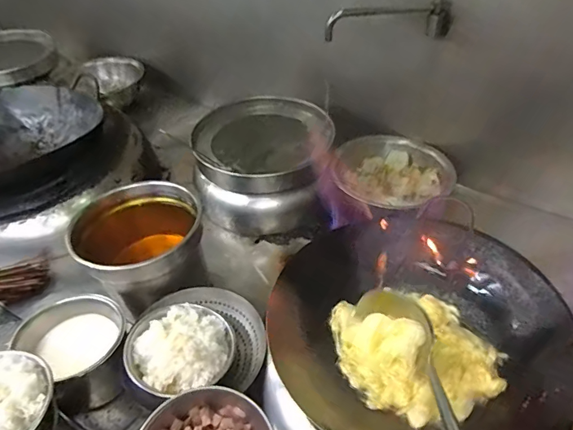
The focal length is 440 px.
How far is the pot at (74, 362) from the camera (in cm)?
77.4
